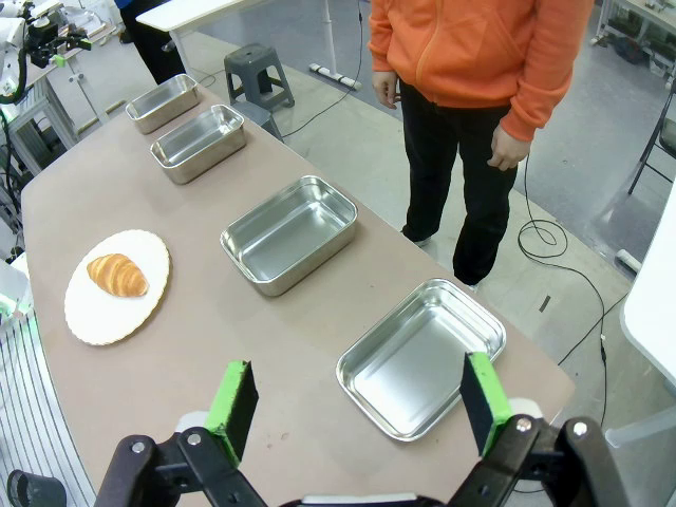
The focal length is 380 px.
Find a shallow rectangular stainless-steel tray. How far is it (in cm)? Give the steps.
Pixel: (402, 372)
Edges: (365, 413), (476, 302)
Size in the image = sqrt((476 - 365)**2 + (413 - 302)**2) = 157 px
Real size ~ 18.4 cm
Depth = focal length * real size / size in the image = 380 * 18.4 / 157 = 44.5 cm
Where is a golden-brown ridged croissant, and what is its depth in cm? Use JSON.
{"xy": [113, 271], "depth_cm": 54.6}
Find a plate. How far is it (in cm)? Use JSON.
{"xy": [101, 317], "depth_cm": 53.3}
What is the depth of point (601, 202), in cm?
158.9
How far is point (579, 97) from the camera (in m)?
2.050
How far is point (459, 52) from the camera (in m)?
0.613
